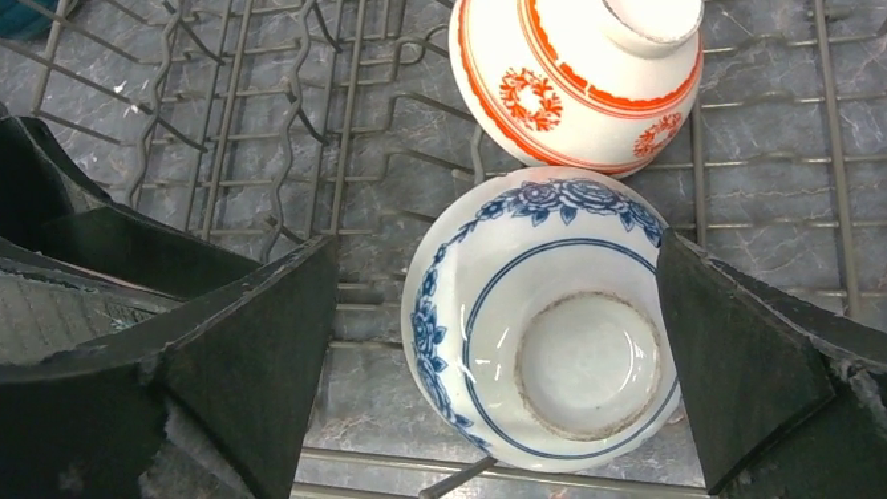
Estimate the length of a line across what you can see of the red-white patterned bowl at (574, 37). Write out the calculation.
Real span ≈ 9.9 cm
Opposite edges: (450, 47), (702, 53)
Apparent span = sqrt((702 - 450)^2 + (53 - 47)^2) = 252 px
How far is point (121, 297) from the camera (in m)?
0.142
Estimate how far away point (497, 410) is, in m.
0.183
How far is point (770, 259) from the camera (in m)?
0.244
